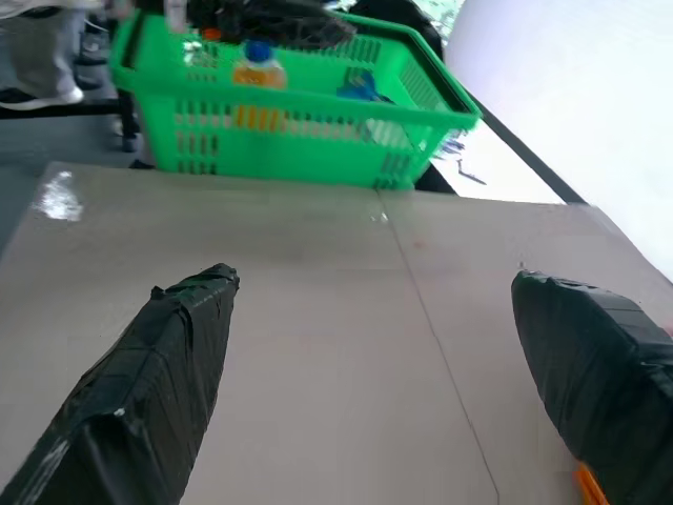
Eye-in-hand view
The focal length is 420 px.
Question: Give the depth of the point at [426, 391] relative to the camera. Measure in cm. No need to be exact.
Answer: 35 cm, roughly.

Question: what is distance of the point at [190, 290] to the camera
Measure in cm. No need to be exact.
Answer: The depth is 8 cm.

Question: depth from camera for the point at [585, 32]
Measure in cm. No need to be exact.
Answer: It's about 80 cm away.

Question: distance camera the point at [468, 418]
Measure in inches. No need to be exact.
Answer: About 13 in.

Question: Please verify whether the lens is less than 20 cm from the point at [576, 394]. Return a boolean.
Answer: True

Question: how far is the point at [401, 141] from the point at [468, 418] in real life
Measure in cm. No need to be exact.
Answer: About 33 cm apart.

